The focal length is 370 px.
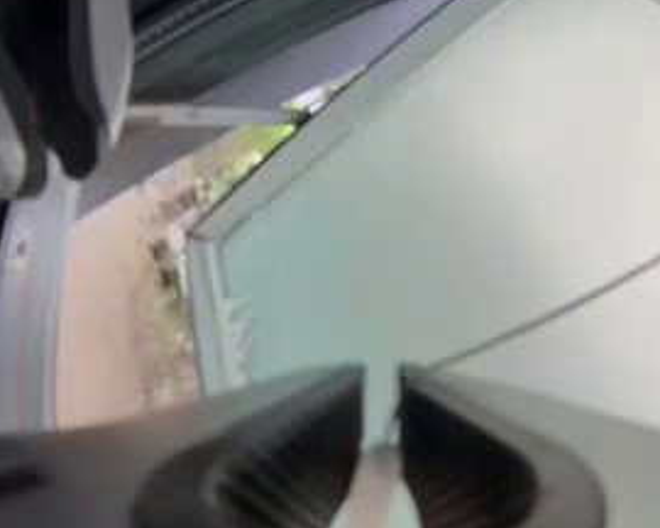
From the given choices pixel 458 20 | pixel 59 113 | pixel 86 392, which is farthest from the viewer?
pixel 86 392

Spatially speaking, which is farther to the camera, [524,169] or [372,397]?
[372,397]

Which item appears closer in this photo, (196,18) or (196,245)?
(196,18)

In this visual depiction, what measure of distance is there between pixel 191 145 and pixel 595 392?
0.622m

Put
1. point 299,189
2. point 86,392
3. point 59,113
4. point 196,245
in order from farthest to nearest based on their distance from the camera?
point 86,392 → point 196,245 → point 299,189 → point 59,113

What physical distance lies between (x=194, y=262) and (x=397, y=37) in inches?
18.35

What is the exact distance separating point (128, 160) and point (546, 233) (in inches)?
22.96

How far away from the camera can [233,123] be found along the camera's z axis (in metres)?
0.463

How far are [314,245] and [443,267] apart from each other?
190 millimetres

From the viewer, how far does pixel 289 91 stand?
1.578 ft

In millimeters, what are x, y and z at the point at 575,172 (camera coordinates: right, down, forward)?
(225, -78, 286)

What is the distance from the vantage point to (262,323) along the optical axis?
0.526 metres

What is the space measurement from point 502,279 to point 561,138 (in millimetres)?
151

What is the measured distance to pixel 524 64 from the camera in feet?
1.093

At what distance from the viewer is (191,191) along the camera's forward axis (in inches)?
86.94

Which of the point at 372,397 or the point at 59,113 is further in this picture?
the point at 372,397

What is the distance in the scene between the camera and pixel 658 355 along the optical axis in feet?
0.736

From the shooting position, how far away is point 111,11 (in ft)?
0.337

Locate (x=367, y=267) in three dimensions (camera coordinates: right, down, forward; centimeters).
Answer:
(4.4, 0.5, 42.7)

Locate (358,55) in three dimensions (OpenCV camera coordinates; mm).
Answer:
(34, -285, 450)

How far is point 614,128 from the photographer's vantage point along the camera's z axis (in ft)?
0.866

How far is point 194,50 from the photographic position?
0.360 m

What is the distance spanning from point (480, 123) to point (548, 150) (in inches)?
3.37
